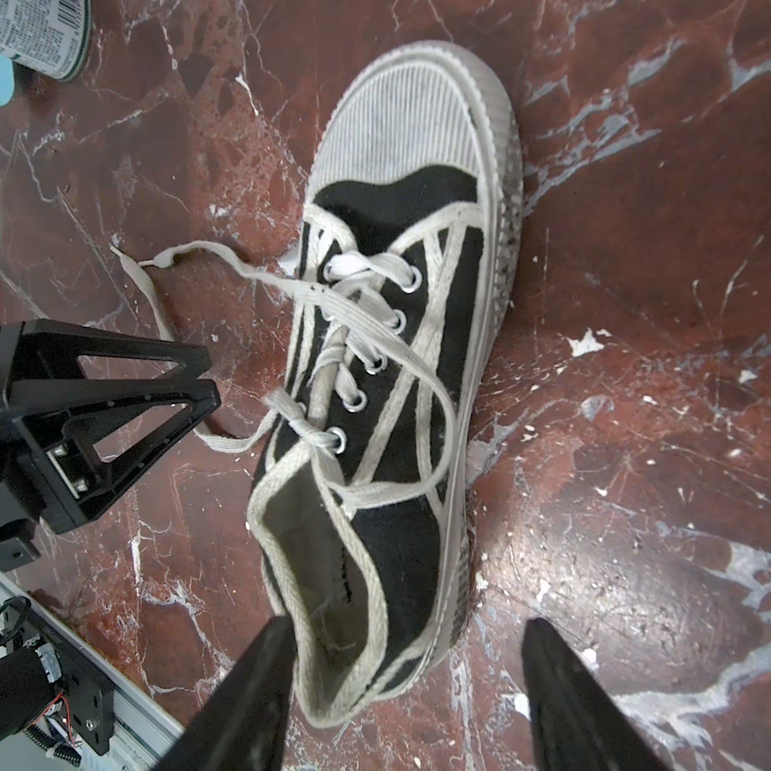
Question: Would moving the shoe at (399, 287) a bit to the left, as the camera sees it, bring it sideways closer to the tin can at (30, 30)?
Answer: Yes.

Question: If the robot pushed the shoe at (399, 287) sideways toward the tin can at (30, 30), would it push to the left or right, as seen by the camera?
Answer: Left.

Question: Suppose both were swapped for identical balls at the same spots. Which ball would appear larger, the tin can at (30, 30) or the shoe at (399, 287)?
Answer: The shoe.

Question: Does the tin can at (30, 30) fail to be farther from the camera than the shoe at (399, 287)?
Answer: No.

